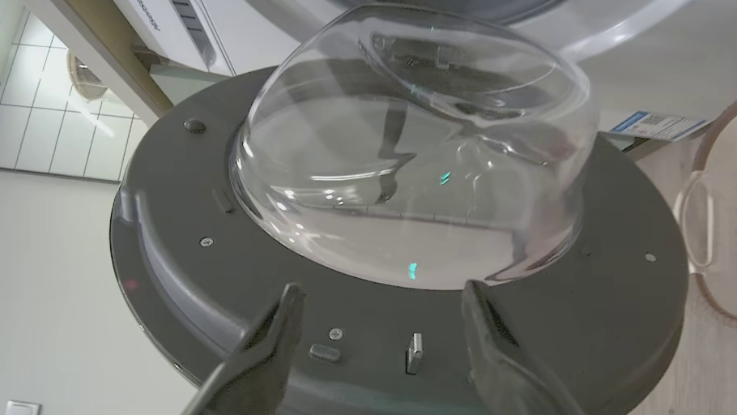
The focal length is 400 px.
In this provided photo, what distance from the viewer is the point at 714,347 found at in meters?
0.538

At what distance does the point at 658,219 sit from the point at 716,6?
0.305 meters

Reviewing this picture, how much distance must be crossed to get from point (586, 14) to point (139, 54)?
0.587 meters

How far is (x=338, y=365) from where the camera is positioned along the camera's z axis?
17.7 centimetres

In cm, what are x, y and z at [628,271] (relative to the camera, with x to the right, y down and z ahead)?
(15.0, 3.7, 22.2)

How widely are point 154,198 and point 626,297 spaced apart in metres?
0.266

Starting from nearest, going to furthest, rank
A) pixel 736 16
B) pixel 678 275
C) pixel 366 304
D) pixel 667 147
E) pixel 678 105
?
pixel 366 304 < pixel 678 275 < pixel 736 16 < pixel 678 105 < pixel 667 147

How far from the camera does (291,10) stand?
0.480 meters

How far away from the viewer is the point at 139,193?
0.732 ft

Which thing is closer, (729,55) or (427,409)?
(427,409)

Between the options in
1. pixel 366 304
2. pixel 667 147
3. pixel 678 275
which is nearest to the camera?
pixel 366 304

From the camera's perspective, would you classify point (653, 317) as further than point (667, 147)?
No

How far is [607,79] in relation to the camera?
529 millimetres

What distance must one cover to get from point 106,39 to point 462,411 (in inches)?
24.11

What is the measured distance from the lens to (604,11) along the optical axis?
1.409ft

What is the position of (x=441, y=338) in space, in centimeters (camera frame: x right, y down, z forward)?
(3.5, 6.4, 18.7)

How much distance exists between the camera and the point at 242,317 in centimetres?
18.6

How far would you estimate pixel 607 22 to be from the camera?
0.439 metres

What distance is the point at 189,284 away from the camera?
7.66 inches

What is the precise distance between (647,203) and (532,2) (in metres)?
0.285

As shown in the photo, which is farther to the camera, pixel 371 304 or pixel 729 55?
pixel 729 55

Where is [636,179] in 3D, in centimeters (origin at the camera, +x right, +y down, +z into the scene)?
(18.8, -1.9, 27.1)

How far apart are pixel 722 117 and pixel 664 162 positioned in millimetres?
331
